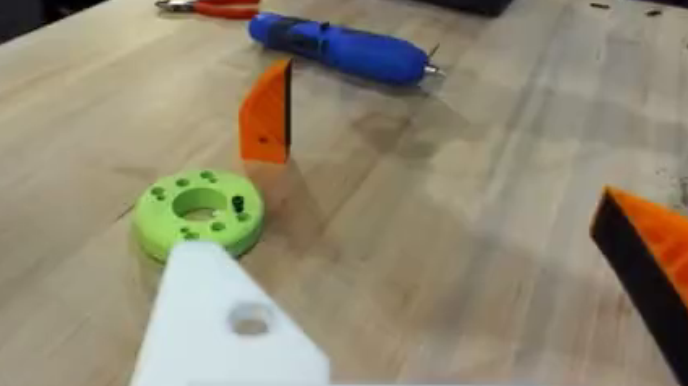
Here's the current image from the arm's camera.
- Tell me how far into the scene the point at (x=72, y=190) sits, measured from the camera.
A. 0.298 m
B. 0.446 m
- B
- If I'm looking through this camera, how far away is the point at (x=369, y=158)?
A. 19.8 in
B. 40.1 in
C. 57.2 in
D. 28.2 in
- A
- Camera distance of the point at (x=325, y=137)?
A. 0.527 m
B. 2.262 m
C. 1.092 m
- A
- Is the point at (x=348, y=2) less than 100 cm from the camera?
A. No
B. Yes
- B
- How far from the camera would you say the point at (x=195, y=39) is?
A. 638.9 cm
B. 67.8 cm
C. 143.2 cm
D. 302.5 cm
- B
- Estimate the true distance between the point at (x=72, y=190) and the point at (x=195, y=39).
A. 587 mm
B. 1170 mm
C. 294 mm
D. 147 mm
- C
